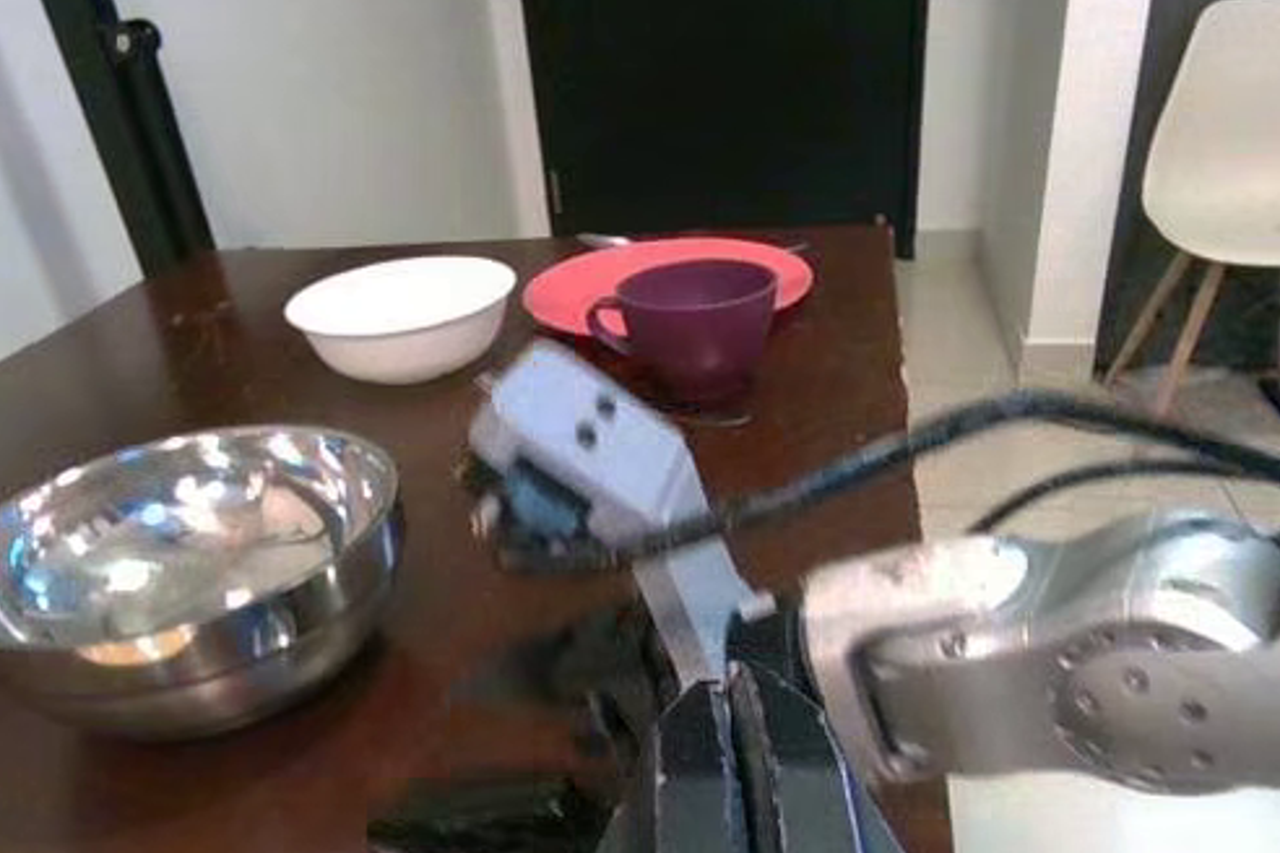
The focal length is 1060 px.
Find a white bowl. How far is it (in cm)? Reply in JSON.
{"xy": [435, 334], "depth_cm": 64.7}
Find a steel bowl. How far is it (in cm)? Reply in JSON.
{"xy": [186, 581], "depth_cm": 43.0}
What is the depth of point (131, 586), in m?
0.422
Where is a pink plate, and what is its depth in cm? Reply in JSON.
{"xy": [560, 295], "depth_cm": 76.2}
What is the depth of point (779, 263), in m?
0.756
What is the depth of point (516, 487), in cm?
24.7
